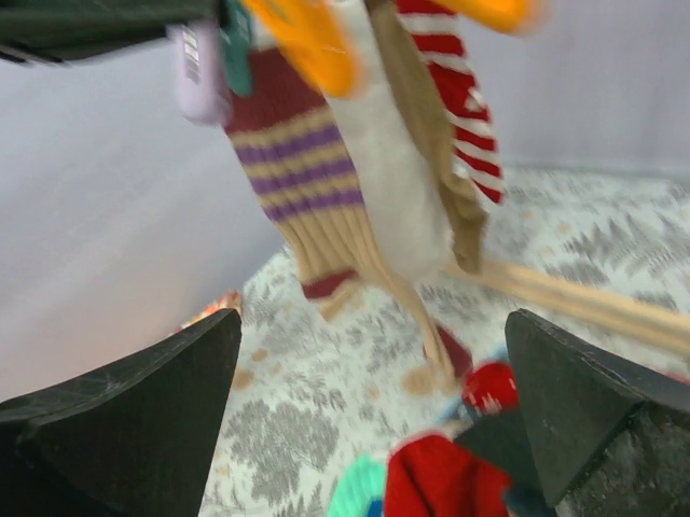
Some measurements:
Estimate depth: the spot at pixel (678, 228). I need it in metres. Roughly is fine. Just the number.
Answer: 0.48
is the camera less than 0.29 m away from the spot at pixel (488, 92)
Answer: No.
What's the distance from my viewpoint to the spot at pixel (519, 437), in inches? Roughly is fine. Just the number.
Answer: 9
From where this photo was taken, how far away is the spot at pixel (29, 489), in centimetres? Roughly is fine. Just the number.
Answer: 6
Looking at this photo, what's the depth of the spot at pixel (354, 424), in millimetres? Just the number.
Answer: 477
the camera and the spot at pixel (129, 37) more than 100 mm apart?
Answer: Yes.
